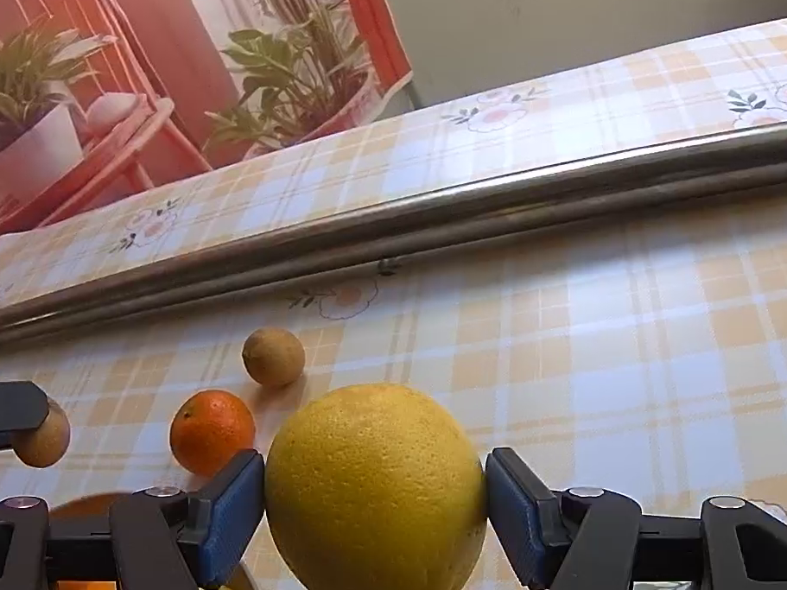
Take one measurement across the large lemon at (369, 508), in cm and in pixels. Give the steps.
True size ≈ 4.2 cm
Opposite edges: (267, 513), (485, 504)
Apparent size = √((485 − 267)² + (513 − 504)²) = 218 px
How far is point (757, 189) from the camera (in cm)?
25.7
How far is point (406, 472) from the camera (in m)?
0.11
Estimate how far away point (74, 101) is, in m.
0.79
